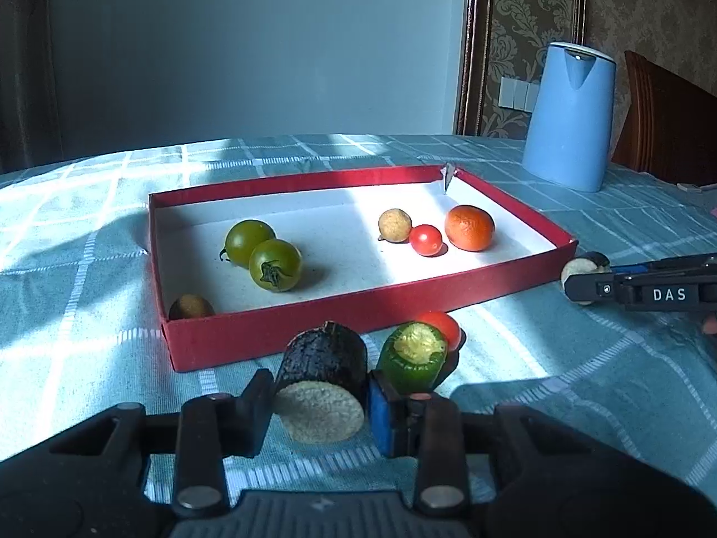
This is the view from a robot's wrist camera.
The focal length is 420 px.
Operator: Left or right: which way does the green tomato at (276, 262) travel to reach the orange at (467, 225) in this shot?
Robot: right
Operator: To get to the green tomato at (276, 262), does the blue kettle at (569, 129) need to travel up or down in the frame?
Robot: down
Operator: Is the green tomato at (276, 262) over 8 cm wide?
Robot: no
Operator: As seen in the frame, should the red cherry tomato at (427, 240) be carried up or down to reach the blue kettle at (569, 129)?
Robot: up
